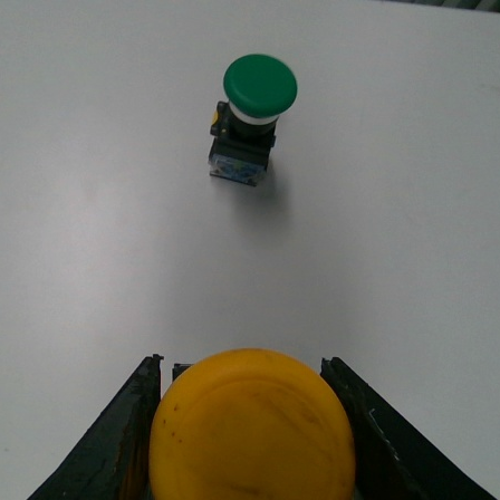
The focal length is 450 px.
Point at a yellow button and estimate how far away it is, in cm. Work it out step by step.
Position in the image: (252, 457)
Endpoints: (151, 442), (352, 442)
Apparent span = 352 - 151 = 201 px
Physical span ≈ 3.5 cm
Distance = focal length * physical span / apparent span = 450 * 3.5 / 201 = 7.8 cm
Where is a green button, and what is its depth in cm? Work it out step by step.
Position in the image: (259, 84)
Endpoints: (224, 86), (296, 86)
Apparent span = 296 - 224 = 72 px
Physical span ≈ 3.6 cm
Distance = focal length * physical span / apparent span = 450 * 3.6 / 72 = 22.5 cm
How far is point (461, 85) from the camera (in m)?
0.321
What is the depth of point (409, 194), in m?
0.286
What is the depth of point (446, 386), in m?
0.250
